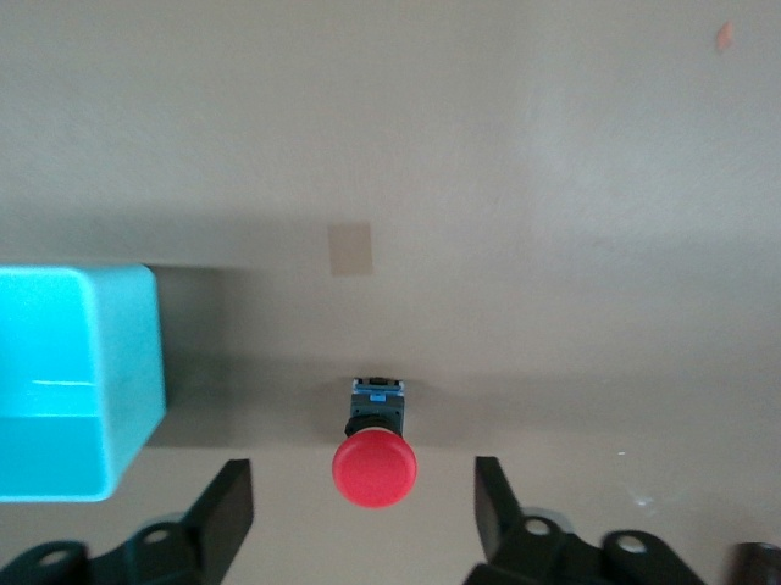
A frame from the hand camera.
> How far apart sideways are the gripper tips and the cyan box near <73, 385>, and in what direction?
17.8 centimeters to the left.
> from the fingertips, is the red cap near <376, 469> under 3 centimeters away
No.
> Give me the depth of the cyan box near <73, 385>.
27.5 centimeters.
